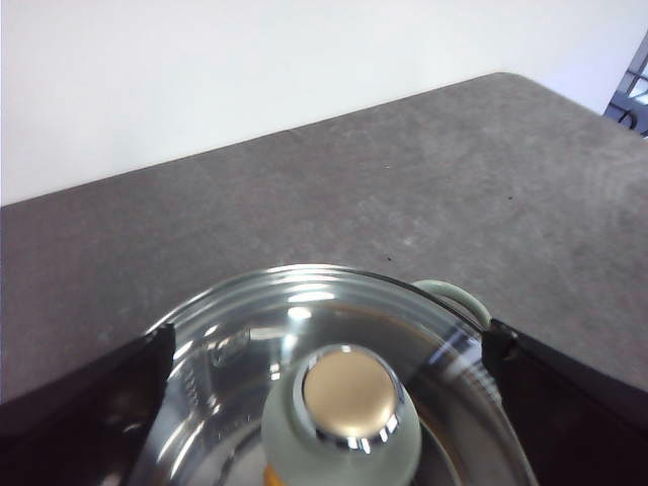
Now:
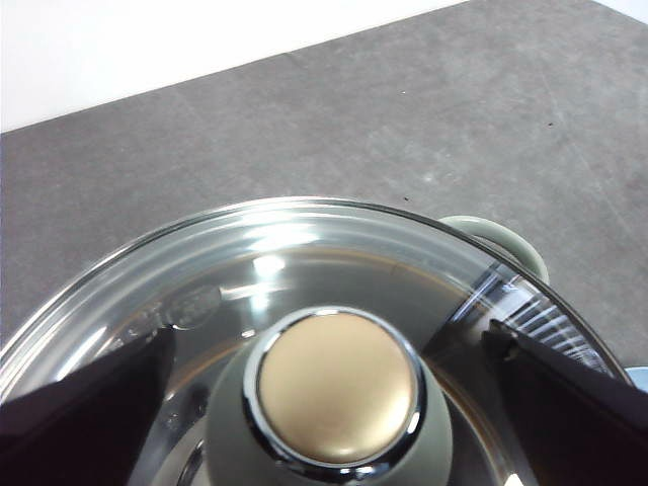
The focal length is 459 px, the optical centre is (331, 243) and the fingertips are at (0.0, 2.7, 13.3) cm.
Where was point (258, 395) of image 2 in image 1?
[303, 399]
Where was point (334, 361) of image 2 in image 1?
[348, 378]
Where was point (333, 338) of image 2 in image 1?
[348, 364]
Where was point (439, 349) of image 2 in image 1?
[419, 387]
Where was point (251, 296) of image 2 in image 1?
[275, 338]
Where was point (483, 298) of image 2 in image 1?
[451, 348]
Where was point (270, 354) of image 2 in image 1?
[309, 374]
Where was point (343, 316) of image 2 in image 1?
[353, 351]
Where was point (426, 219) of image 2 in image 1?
[404, 283]
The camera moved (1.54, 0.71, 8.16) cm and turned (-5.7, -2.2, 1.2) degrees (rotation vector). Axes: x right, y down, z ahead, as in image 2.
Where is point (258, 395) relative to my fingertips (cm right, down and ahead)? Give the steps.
Match in image 1: (303, 399)
Lens distortion: small
Without the rotation = (303, 399) rotated by (5.7, 2.2, -1.2) degrees = (324, 350)
Shift in x = 324 - 258 = 66 px
Pixels from centre = 324 - 331 = -7 px
Depth = (focal length * move right - pixels from centre * move ahead) / shift = (459 * 1.54 - (-7) * 8.16) / 66 = (706.86 - (-57.12)) / 66 = 763.98 / 66 = 11.6 cm
Right of the camera = (x - centre x) * depth / focal length = (258 - 331) * 11.6 / 459 = -1.8 cm
Down from the camera = (y - centre y) * depth / focal length = (395 - 243) * 11.6 / 459 = 3.8 cm
Offset = (right, down, depth) - fingertips = (-1.8, 3.8, 11.6) - (0.0, 2.7, 13.3) = (-1.8, 1.1, -1.7) cm
Between the fingers? yes
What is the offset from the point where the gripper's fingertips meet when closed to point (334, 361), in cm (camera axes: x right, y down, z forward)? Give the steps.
Match in image 1: (348, 378)
Lens distortion: small
Without the rotation = (348, 378) rotated by (5.7, 2.2, -1.2) degrees = (367, 329)
Shift in x = 367 - 334 = 33 px
Pixels from centre = 367 - 331 = 36 px
Depth = (focal length * move right - pixels from centre * move ahead) / shift = (459 * 1.54 - 36 * 8.16) / 33 = (706.86 - 293.76) / 33 = 413.1 / 33 = 12.5 cm
Right of the camera = (x - centre x) * depth / focal length = (334 - 331) * 12.5 / 459 = 0.1 cm
Down from the camera = (y - centre y) * depth / focal length = (361 - 243) * 12.5 / 459 = 3.2 cm
Offset = (right, down, depth) - fingertips = (0.1, 3.2, 12.5) - (0.0, 2.7, 13.3) = (0.1, 0.5, -0.8) cm
Between the fingers? yes
